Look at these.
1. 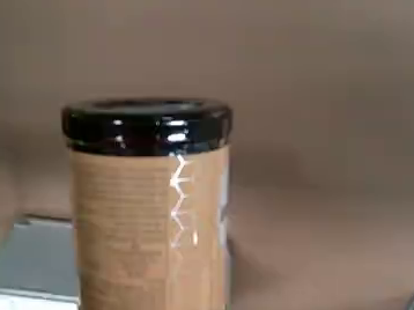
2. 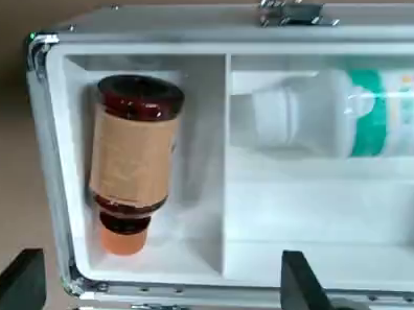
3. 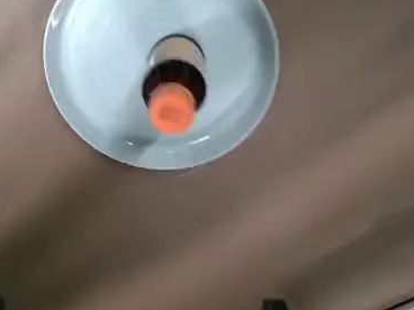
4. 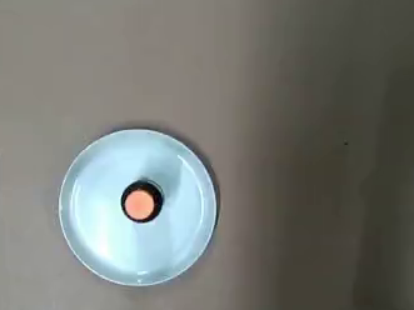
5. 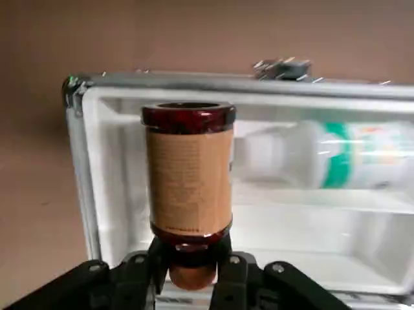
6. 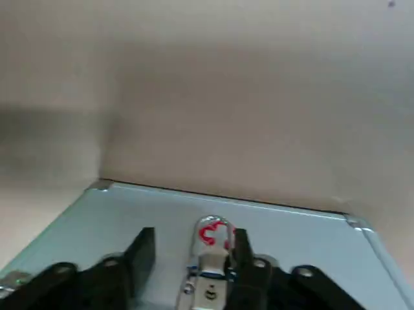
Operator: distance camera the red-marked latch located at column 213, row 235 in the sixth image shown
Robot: 0.172 m.
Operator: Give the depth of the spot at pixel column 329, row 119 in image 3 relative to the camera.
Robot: 0.389 m.
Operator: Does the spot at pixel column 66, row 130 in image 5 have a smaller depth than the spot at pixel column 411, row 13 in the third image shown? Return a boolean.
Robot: True
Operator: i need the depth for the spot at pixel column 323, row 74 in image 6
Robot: 0.175 m.
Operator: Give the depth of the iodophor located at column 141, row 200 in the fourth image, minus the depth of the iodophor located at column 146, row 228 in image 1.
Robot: 0.375 m.
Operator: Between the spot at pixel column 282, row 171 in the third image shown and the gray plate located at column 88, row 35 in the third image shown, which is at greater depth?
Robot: The spot at pixel column 282, row 171 in the third image shown.
